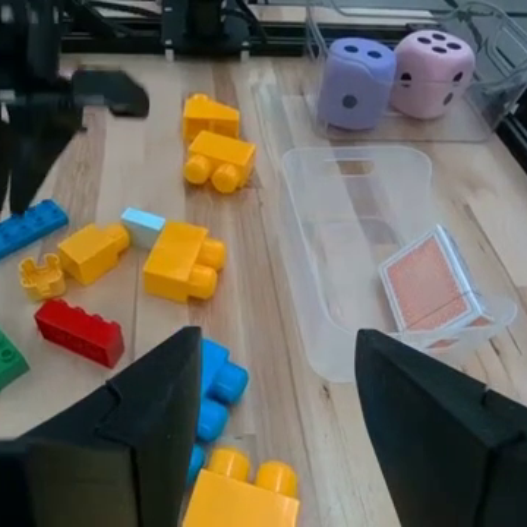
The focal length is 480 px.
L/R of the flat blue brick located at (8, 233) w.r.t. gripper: Left
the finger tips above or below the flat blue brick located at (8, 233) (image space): Below
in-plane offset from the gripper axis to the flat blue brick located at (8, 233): Left by 0.216 metres, down by 0.067 metres
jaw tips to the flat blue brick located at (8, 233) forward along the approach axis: 0.315 metres
